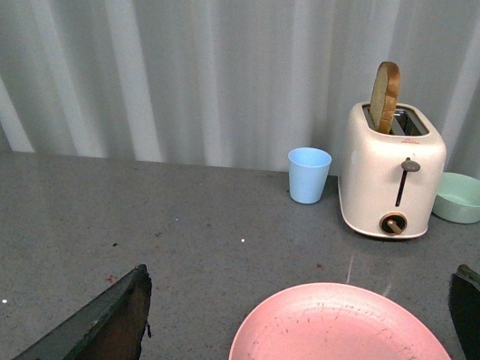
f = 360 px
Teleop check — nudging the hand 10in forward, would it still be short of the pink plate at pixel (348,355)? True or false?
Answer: False.
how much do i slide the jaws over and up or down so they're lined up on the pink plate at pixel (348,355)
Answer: To center the pink plate at pixel (348,355) on the tool axis, the gripper moves 3.3in to the right and 10.9in down.
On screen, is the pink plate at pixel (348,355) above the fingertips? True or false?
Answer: False.
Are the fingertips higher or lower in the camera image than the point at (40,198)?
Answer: In the camera image, the fingertips appear lower than the point at (40,198).
